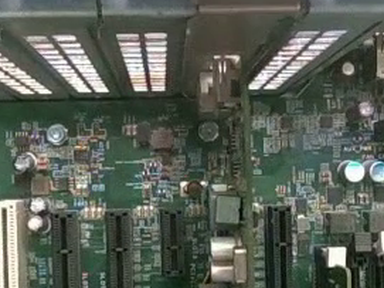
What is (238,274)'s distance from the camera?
144 mm

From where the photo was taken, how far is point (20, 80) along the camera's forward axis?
0.573 feet

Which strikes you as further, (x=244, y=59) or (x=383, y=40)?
(x=383, y=40)

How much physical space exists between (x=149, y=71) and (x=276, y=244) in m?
0.087

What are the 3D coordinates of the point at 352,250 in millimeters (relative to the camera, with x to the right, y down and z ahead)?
(59, 39, 203)

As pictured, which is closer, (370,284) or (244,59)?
(244,59)

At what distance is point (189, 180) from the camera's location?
216 mm

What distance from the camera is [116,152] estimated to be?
8.50 inches

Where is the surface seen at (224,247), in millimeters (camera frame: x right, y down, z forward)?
(9, 29, 157)

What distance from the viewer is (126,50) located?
141 millimetres

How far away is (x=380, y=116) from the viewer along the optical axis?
22.2cm

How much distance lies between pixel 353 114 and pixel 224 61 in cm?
9.3

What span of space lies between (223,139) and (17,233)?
84 millimetres

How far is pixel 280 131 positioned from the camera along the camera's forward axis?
0.721 ft

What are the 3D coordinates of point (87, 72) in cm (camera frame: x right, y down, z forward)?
(-3.1, -2.1, 16.9)

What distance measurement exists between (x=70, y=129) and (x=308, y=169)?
0.094 m

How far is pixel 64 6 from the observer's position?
110 mm

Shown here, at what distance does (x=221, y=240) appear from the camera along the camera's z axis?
0.159 m

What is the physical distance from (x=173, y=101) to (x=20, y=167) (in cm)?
6.3

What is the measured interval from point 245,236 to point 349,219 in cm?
8.2
